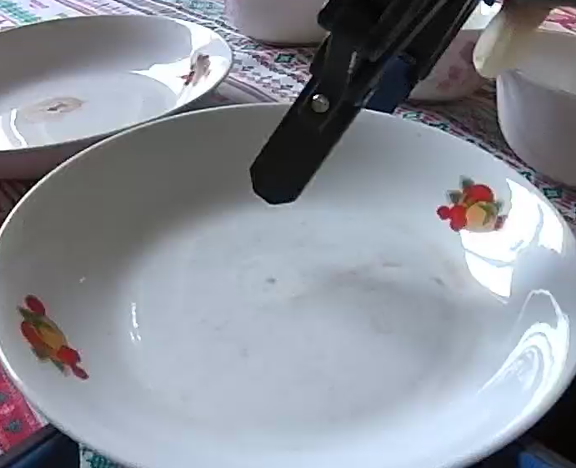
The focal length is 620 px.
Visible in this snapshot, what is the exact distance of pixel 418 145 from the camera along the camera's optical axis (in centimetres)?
24.0

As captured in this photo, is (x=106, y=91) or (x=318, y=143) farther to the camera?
(x=106, y=91)

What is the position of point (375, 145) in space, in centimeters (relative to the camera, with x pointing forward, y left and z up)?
(24.6, -3.5, 3.6)

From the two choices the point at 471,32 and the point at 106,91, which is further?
the point at 106,91

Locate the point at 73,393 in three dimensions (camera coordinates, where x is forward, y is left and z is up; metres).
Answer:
(0.145, 0.053, -0.039)

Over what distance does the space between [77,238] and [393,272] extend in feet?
0.350

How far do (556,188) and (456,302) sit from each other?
0.122 metres

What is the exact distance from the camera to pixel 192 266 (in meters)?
0.213

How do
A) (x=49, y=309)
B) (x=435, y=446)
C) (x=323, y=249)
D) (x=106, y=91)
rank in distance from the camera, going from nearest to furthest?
(x=435, y=446) → (x=49, y=309) → (x=323, y=249) → (x=106, y=91)

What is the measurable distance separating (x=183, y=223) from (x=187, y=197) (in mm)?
11

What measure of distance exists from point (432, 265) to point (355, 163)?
0.191ft

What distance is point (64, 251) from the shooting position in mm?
194

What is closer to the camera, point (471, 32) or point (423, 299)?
point (423, 299)

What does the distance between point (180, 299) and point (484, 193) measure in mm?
114

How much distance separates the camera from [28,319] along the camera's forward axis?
161 millimetres

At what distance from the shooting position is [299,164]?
187mm

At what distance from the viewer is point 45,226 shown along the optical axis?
0.633 feet

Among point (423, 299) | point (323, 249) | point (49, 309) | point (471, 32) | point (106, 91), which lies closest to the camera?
point (49, 309)

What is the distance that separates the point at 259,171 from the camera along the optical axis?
189mm

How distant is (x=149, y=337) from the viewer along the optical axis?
0.187 meters

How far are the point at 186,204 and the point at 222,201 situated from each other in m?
0.015

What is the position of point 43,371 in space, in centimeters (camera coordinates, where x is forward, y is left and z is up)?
(14.3, 6.1, -3.3)

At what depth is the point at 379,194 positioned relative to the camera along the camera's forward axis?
239 millimetres
